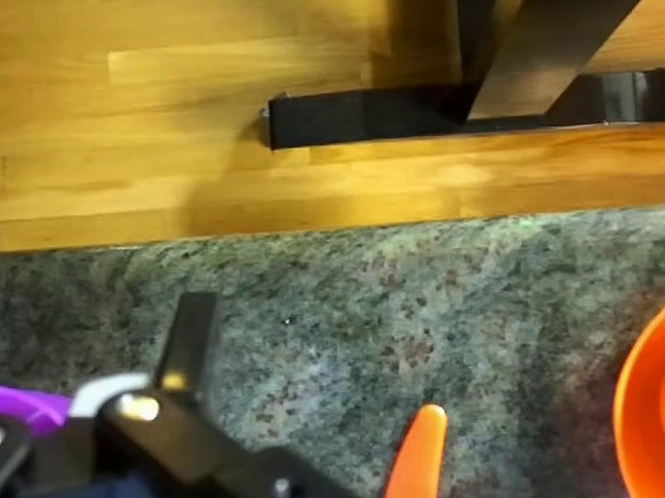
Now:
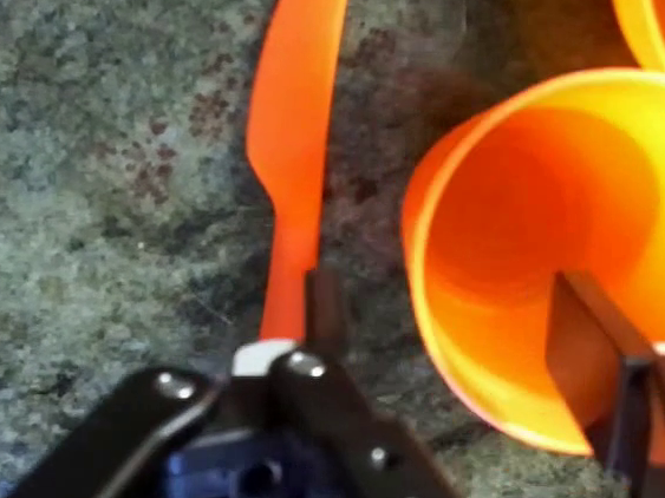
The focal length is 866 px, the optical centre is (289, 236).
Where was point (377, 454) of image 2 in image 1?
on the gripper
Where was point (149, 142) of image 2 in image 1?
out of view
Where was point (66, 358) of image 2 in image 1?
out of view
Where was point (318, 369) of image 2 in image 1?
on the gripper
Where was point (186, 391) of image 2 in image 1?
on the gripper
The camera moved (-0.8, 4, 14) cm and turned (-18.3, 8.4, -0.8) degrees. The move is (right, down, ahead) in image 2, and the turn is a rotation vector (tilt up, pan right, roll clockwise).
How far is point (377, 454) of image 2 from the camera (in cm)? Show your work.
Match in image 1: it moves with the camera, so can't triangulate
Estimated depth: about 9.7 cm
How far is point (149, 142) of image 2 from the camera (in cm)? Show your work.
Match in image 1: out of view, so can't triangulate
Estimated depth: about 24.5 cm
